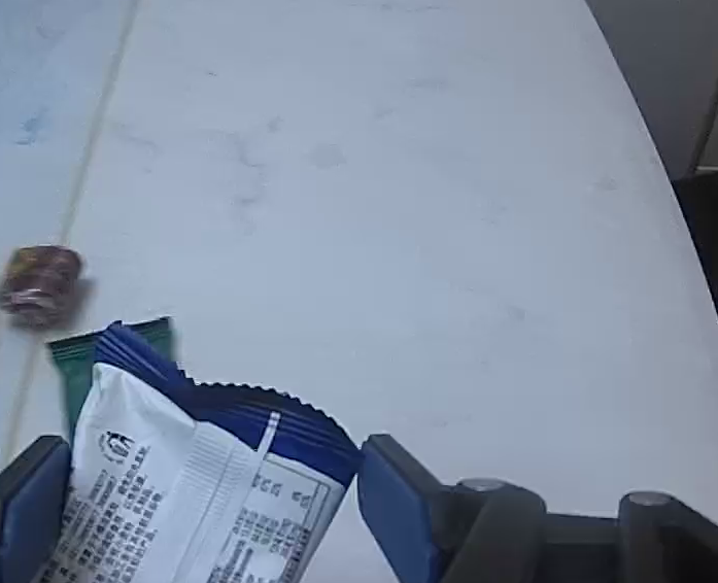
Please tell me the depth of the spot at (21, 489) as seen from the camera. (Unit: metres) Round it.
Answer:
0.10 m.
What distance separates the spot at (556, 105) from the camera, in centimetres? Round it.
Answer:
41 cm.
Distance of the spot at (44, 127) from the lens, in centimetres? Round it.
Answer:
41 cm.
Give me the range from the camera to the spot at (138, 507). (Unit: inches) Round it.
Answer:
5 in.
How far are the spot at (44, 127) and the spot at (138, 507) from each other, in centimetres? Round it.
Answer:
34 cm.
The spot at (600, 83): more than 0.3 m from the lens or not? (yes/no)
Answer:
Yes.
